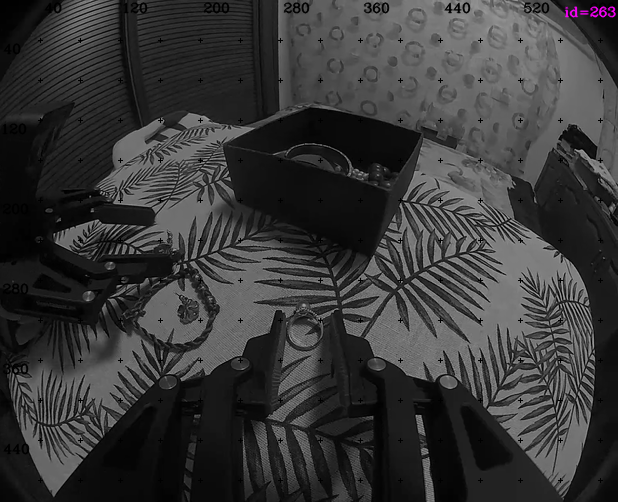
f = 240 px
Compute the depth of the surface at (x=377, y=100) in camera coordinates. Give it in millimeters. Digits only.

1584

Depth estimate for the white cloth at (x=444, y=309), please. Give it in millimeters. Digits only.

132

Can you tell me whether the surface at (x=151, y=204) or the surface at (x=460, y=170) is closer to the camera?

surface at (x=151, y=204)

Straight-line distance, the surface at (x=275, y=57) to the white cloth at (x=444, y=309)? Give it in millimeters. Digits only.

2387

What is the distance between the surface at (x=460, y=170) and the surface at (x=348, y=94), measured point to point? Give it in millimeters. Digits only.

1334

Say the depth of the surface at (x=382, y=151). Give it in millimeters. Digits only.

210

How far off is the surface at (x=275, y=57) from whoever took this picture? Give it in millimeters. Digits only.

1558

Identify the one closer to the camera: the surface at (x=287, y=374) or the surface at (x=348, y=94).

surface at (x=287, y=374)

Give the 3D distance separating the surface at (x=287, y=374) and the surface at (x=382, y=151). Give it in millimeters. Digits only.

210

